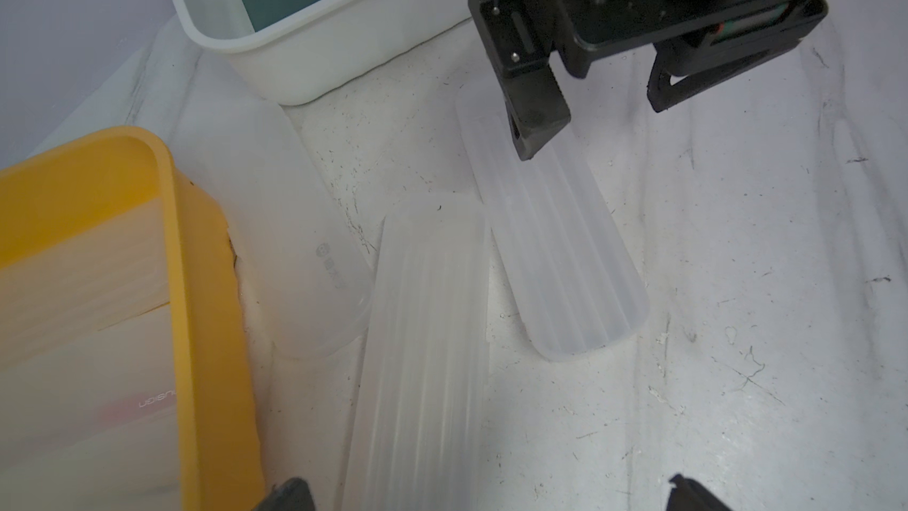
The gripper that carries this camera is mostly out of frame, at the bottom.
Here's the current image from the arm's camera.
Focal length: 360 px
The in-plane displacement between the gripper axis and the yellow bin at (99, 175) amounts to 11.1 inches left and 1.7 inches up.
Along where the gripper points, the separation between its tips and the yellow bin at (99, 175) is 7.9 inches.
